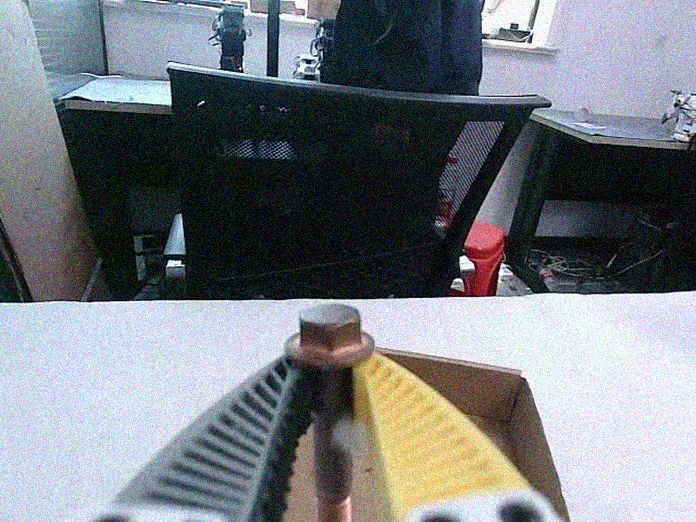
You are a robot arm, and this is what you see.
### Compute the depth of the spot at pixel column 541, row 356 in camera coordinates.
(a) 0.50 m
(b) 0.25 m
a

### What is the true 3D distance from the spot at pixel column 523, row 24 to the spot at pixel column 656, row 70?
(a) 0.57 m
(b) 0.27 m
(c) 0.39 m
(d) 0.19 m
a

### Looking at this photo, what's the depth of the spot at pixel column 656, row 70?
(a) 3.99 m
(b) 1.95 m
b

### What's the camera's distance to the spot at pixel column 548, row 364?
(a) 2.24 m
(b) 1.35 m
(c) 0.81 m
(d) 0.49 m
d

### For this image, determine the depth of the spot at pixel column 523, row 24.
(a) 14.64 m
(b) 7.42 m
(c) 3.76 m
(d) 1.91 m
d

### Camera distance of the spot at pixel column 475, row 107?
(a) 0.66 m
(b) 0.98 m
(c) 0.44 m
a

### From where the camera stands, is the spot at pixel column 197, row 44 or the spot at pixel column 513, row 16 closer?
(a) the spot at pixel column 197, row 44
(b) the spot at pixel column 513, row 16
a

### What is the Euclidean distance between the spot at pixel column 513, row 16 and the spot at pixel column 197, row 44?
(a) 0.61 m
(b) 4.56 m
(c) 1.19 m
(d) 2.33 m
c

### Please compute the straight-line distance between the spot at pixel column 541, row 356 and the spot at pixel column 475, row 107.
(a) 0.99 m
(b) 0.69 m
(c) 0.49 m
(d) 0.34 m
d

